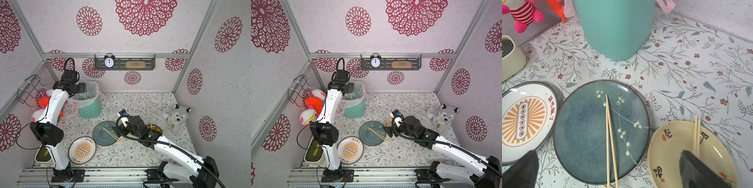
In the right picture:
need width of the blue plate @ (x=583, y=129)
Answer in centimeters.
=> Best guess: 20.8 centimeters.
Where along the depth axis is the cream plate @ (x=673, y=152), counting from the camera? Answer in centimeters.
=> 29.9 centimeters from the camera.
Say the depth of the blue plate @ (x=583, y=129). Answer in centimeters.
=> The camera is 34.0 centimeters from the blue plate @ (x=583, y=129).
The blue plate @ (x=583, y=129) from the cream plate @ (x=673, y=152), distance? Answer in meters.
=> Just about 0.199 meters.
